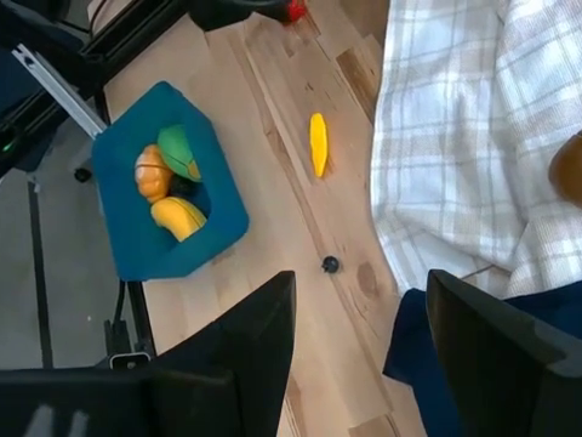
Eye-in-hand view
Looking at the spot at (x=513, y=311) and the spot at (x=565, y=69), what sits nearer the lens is the spot at (x=513, y=311).
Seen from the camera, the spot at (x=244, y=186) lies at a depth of 42.9 cm.
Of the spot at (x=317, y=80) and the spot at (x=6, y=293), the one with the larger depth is the spot at (x=6, y=293).
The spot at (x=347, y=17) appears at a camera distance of 41.0 cm.
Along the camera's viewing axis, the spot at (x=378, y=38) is 38.4 cm out.
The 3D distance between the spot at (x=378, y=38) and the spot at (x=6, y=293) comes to 247.1 cm.
